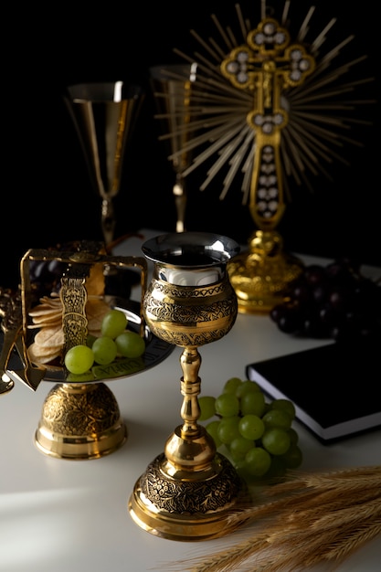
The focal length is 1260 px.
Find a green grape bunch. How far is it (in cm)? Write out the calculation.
Pixel: (252, 429)
Edges: (219, 395), (290, 469)
Size in pixels = √((290 - 219)² + (469 - 395)²) = 103 px
Actual size ≈ 8.1 cm
Depth = focal length · actual size / size in pixels = 1260 · 8.1 / 103 = 99.1 cm
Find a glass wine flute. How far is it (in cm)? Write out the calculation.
Pixel: (175, 123)
Edges: (172, 65), (183, 231)
Size in pixels = √((183 - 172)² + (231 - 65)²) = 166 px
Actual size ≈ 17.9 cm
Depth = focal length · actual size / size in pixels = 1260 · 17.9 / 166 = 135.9 cm
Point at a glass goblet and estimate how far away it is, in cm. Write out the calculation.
Pixel: (104, 136)
Edges: (102, 83), (108, 244)
Size in pixels = √((108 - 102)² + (244 - 83)²) = 161 px
Actual size ≈ 16.4 cm
Depth = focal length · actual size / size in pixels = 1260 · 16.4 / 161 = 128.3 cm
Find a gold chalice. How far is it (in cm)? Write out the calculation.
Pixel: (189, 449)
Edges: (186, 539), (192, 232)
Size in pixels = √((192 - 186)² + (539 - 232)²) = 307 px
Actual size ≈ 22.7 cm
Depth = focal length · actual size / size in pixels = 1260 · 22.7 / 307 = 93.2 cm
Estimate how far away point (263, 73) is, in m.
1.283
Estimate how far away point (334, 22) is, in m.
1.449
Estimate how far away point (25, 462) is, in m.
1.022
